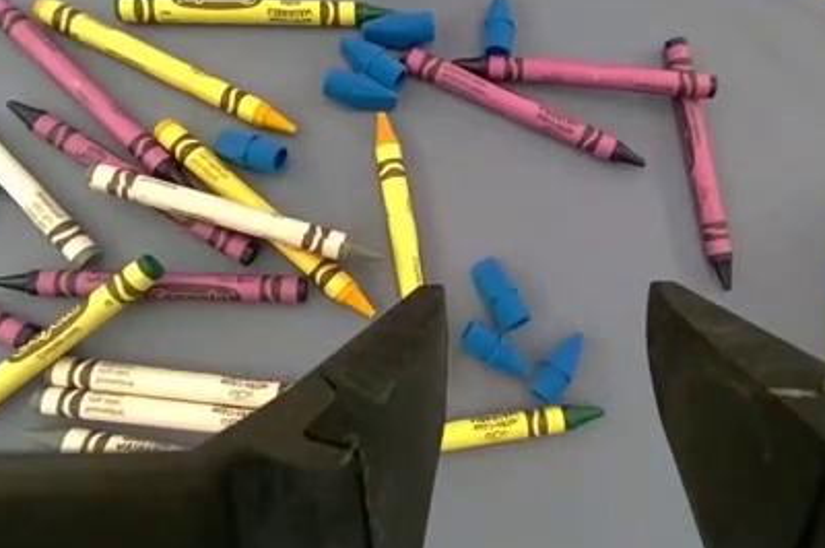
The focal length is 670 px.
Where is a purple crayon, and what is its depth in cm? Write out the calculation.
Pixel: (432, 69)
Endpoints: (408, 57), (642, 164)
Size in the image = √((642 − 408)² + (164 − 57)²) = 257 px
Physical size ≈ 9.0 cm
Distance from the camera = focal length × physical size ÷ size in the image = 670 × 9.0 ÷ 257 = 23.5 cm
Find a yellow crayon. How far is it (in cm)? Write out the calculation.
Pixel: (79, 25)
Endpoints: (35, 4), (296, 131)
Size in the image = √((296 − 35)² + (131 − 4)²) = 290 px
Physical size ≈ 9.4 cm
Distance from the camera = focal length × physical size ÷ size in the image = 670 × 9.4 ÷ 290 = 21.7 cm
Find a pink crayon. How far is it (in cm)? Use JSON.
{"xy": [687, 110], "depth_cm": 23.9}
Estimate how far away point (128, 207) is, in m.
0.21
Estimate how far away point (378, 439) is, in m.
0.06
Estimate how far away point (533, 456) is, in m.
0.21
